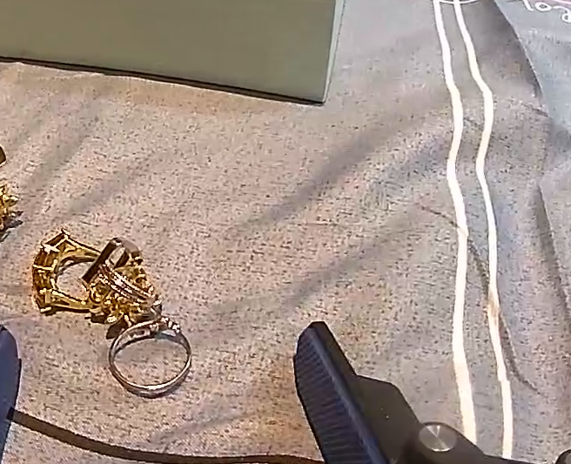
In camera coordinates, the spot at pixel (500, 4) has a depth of 271 mm.
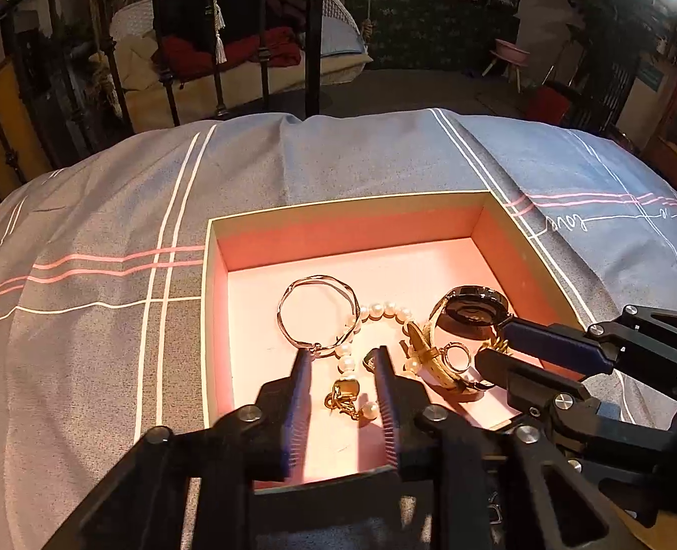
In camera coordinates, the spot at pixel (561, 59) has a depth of 1664 mm.
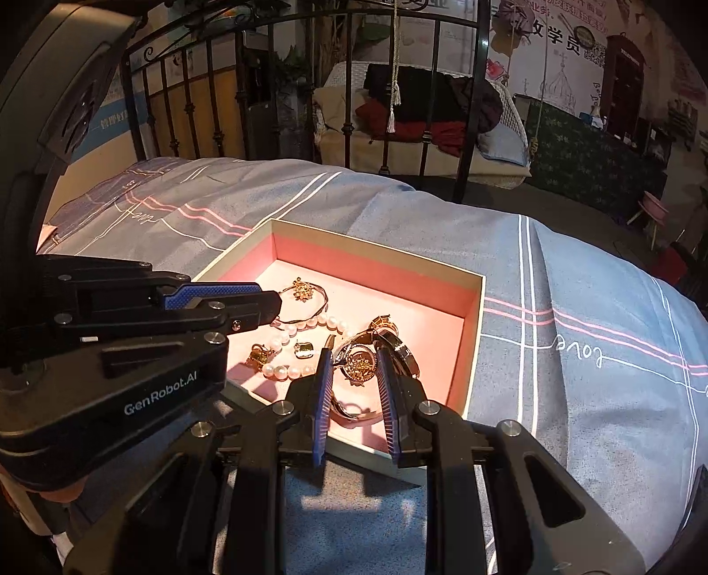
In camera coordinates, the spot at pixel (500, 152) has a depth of 1044 mm.
